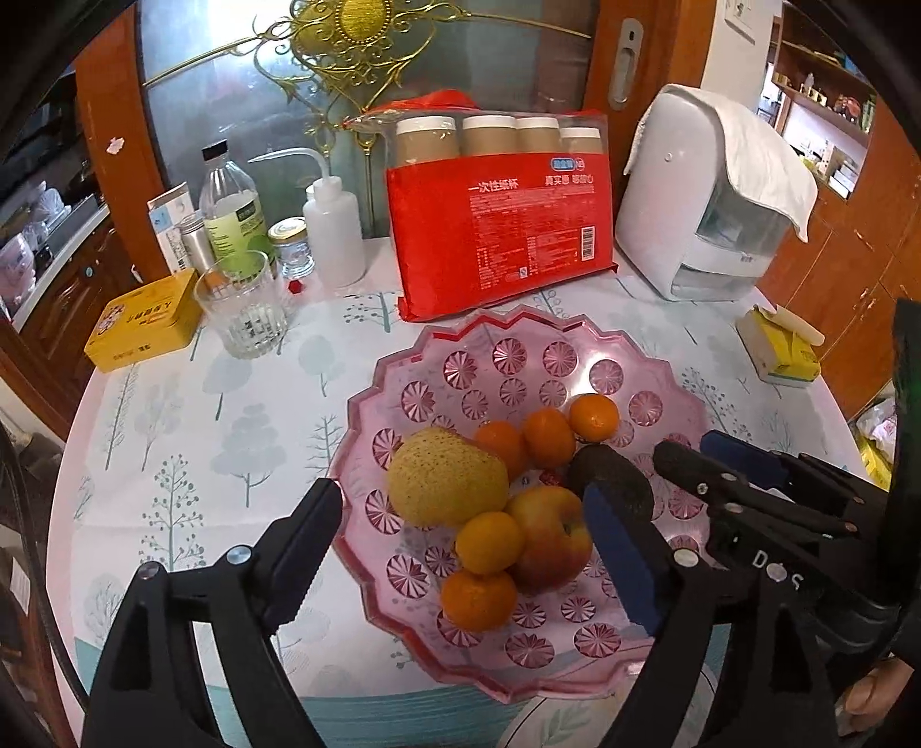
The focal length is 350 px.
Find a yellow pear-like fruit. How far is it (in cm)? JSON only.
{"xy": [442, 479], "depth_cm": 17.8}
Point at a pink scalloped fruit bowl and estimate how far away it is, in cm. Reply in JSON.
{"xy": [570, 642], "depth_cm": 16.4}
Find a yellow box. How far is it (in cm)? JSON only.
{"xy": [164, 305], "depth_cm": 30.6}
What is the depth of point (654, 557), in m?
0.071
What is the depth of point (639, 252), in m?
0.429
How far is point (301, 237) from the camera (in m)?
0.367
